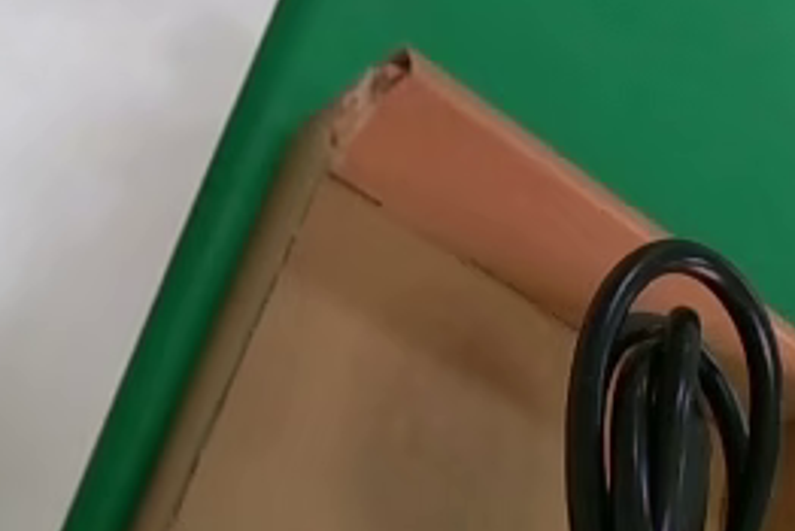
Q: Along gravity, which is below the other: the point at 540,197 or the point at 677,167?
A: The point at 677,167
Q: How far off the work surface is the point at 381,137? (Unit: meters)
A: About 0.022 m
